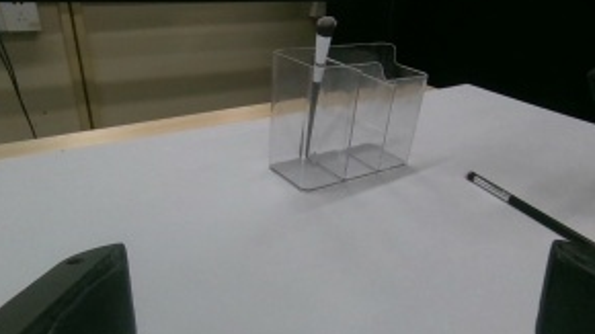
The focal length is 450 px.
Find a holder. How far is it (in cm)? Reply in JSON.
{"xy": [343, 119], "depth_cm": 34.8}
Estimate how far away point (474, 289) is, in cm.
27.6
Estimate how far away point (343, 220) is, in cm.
33.5
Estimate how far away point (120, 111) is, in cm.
148.1
